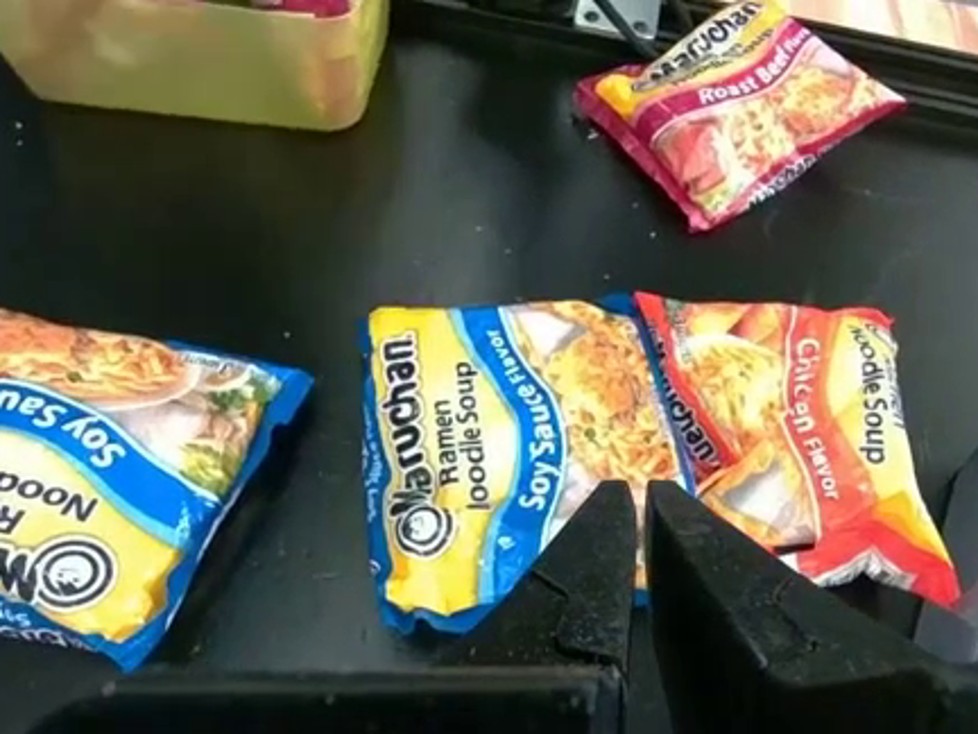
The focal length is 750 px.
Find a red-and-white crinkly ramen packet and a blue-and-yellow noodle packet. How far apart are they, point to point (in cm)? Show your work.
Red-and-white crinkly ramen packet: at (725, 116), depth ≈ 38.8 cm
Blue-and-yellow noodle packet: at (66, 442), depth ≈ 23.5 cm
Gap in the image plane ≈ 28.9 cm
Depth gap = 38.8 - 23.5 = 15.3 cm
Straight-line distance = sqrt(gap in the image plane^2 + depth gap^2) = sqrt(28.9^2 + 15.3^2) = 32.7 cm
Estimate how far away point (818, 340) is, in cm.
28.7
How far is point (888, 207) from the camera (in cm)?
41.7
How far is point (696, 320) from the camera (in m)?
0.298
